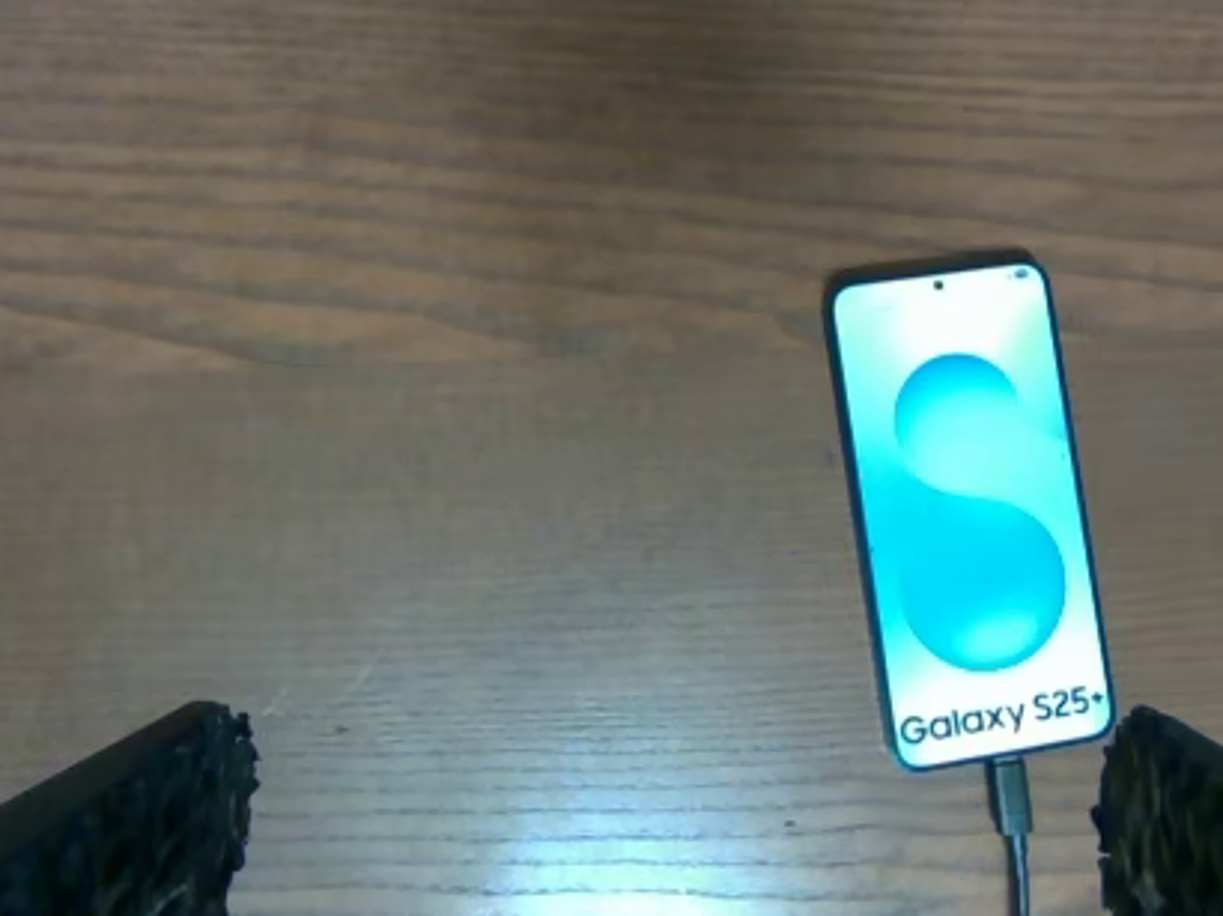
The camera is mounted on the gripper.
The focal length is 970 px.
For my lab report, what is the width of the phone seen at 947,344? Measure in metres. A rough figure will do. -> 0.08
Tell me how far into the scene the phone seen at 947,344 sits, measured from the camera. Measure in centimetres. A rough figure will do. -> 31
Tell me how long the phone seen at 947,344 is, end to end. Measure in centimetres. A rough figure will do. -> 16
